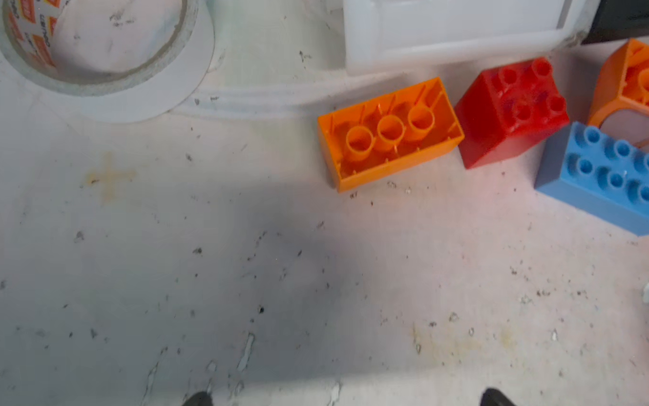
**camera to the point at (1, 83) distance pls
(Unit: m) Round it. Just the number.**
0.18

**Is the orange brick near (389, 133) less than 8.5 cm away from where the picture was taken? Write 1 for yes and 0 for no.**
0

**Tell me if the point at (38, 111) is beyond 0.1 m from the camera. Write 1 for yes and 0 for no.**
1

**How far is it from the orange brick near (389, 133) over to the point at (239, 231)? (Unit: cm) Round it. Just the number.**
9

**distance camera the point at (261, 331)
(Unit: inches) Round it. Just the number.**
6

